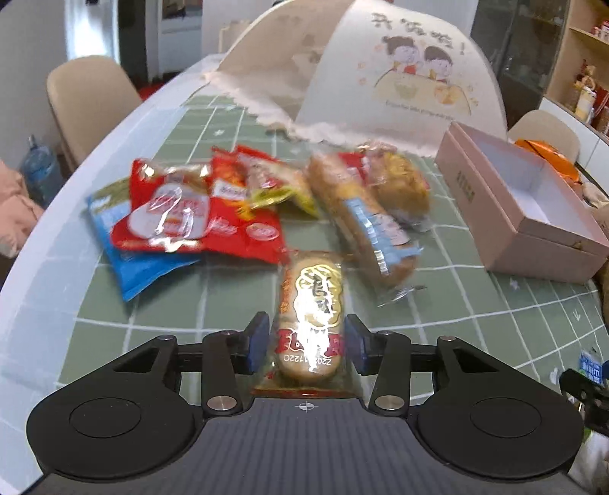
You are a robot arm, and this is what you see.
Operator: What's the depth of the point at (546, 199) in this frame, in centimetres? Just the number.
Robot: 32.6
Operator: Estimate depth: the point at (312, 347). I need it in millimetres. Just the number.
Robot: 128
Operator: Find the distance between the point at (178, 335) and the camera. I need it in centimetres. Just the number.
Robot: 15.8
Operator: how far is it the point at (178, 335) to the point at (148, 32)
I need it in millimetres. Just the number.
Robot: 4058
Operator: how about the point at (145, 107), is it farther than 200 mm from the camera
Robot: Yes.
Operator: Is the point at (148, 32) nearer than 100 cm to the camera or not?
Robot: No.
